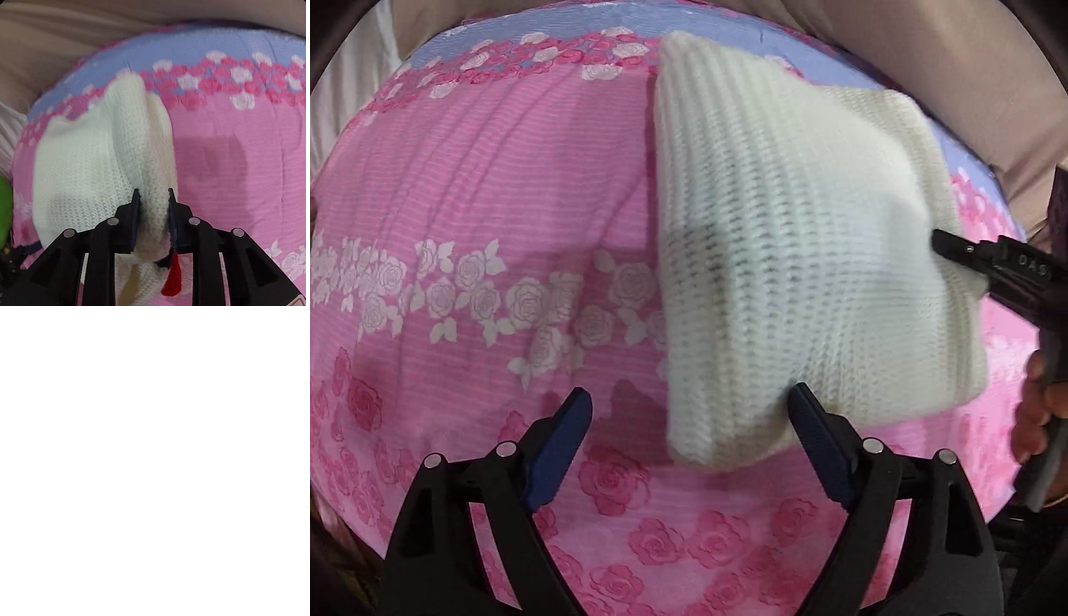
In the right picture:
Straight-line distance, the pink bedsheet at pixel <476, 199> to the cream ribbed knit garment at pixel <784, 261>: 17 centimetres.
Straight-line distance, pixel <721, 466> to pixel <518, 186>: 18 centimetres.
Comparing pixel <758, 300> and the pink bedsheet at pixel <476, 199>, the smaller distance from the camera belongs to pixel <758, 300>.
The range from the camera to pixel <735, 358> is 10 centimetres.
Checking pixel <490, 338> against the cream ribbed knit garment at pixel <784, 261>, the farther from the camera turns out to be pixel <490, 338>.
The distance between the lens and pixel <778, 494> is 12 centimetres.
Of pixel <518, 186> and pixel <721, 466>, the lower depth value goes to pixel <721, 466>.
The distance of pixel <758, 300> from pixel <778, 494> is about 10 centimetres.
